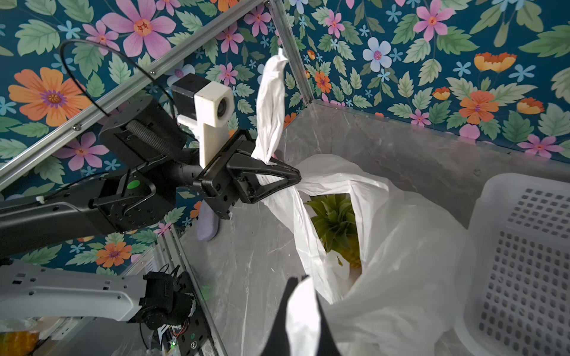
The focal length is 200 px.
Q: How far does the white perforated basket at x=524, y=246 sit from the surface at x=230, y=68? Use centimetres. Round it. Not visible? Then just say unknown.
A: 83 centimetres
